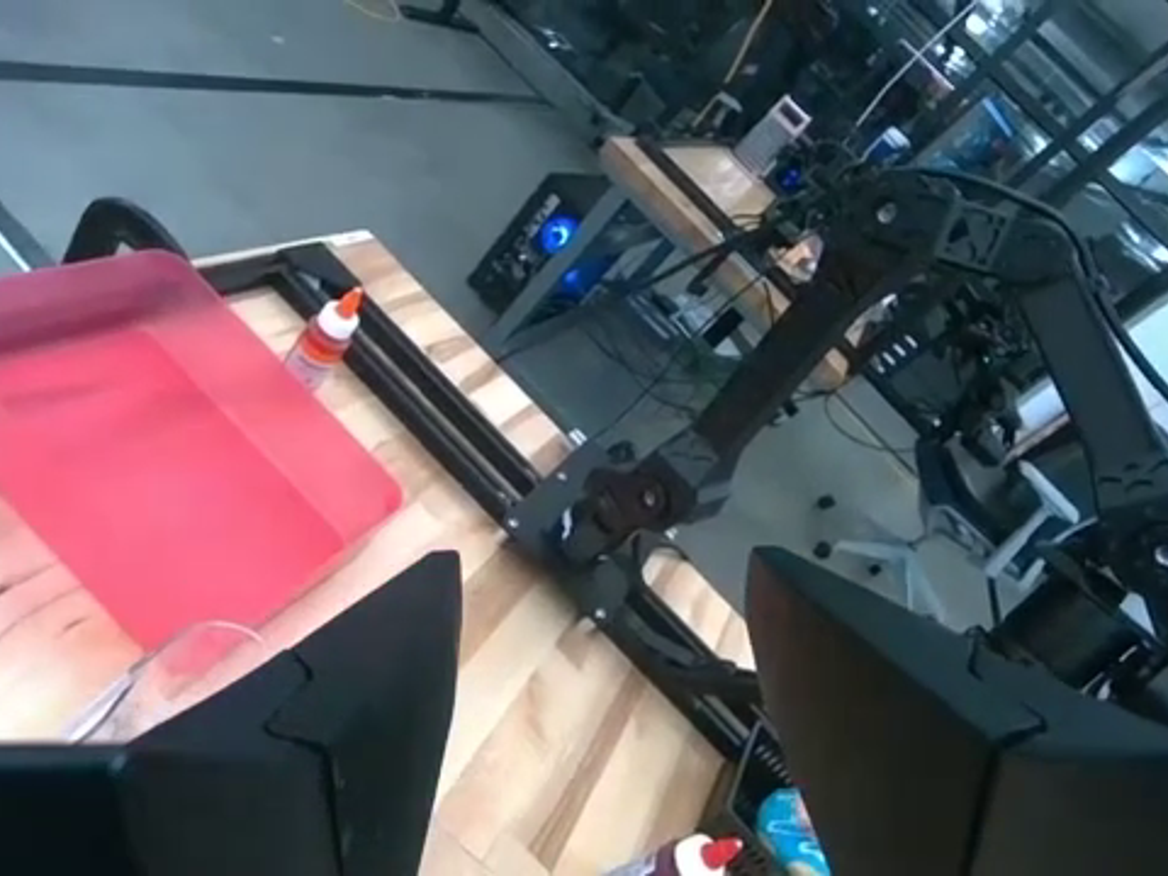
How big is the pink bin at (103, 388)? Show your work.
Physical size: about 26.2 cm
Opposite edges: (2, 277), (296, 594)
Apparent size = sqrt((296 - 2)^2 + (594 - 277)^2) = 432 px
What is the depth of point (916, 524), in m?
3.699
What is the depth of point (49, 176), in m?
1.929
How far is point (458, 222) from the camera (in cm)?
315.9
